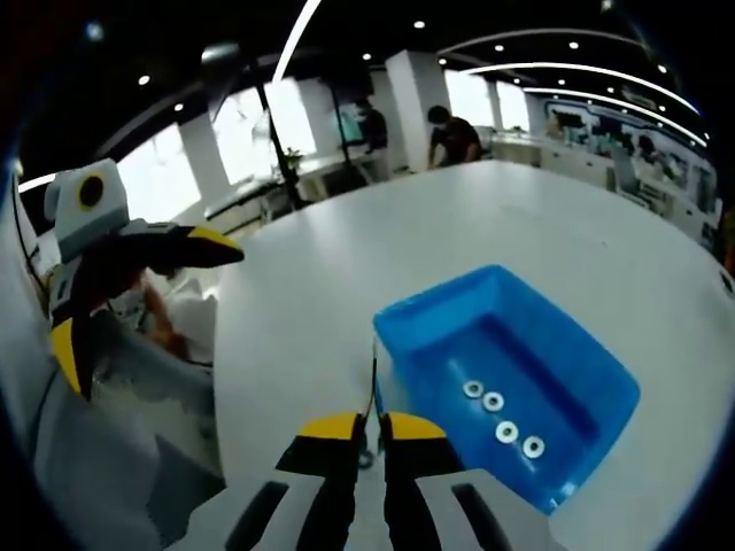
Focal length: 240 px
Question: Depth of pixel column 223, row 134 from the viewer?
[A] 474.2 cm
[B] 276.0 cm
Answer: B

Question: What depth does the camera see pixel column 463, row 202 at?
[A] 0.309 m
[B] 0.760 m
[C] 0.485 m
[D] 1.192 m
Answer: C

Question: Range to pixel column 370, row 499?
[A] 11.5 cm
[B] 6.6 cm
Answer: A

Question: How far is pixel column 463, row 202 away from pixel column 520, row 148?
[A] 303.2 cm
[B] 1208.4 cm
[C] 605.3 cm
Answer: A

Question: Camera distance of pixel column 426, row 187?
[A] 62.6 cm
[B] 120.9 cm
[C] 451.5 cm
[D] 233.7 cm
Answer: A

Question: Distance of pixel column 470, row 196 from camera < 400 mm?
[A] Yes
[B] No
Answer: B

